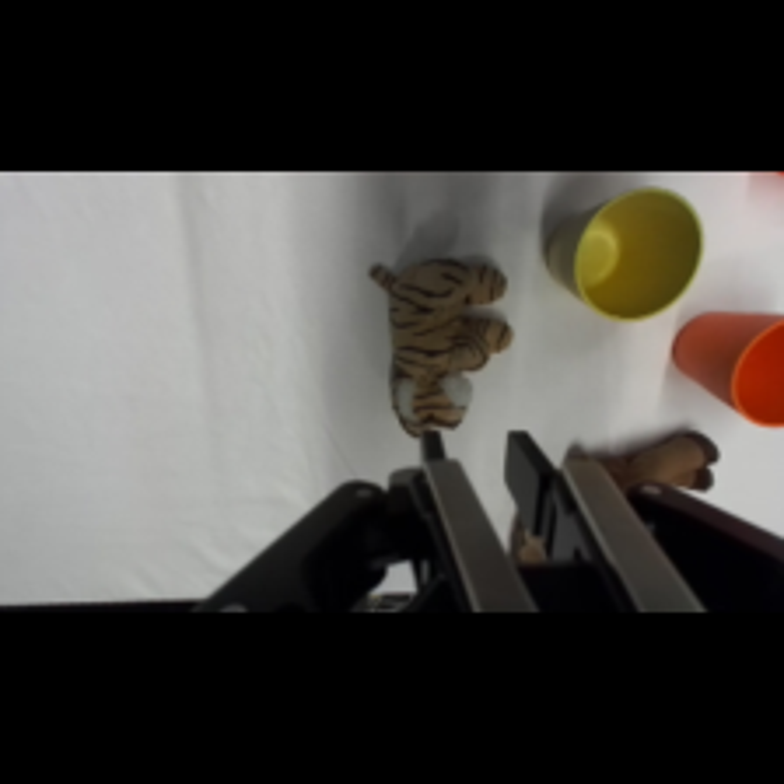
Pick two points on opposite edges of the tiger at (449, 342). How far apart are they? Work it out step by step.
Physical size: about 11.8 cm
Edges: (436, 260), (461, 416)
Apparent size = sqrt((461 - 436)^2 + (416 - 260)^2) = 158 px
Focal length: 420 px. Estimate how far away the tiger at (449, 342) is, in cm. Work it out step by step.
Distance from the camera = focal length * physical size / apparent size = 420 * 11.8 / 158 = 31.4 cm
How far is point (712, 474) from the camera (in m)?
0.389
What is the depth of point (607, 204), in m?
0.262
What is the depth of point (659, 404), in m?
0.388
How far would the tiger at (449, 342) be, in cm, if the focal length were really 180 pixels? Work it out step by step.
Distance from the camera = focal length * physical size / apparent size = 180 * 11.8 / 158 = 13.4 cm
